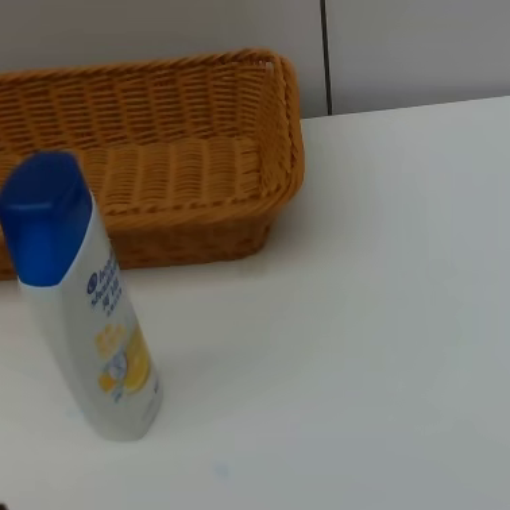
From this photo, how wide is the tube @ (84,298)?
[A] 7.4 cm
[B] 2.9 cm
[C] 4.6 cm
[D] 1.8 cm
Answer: [C]
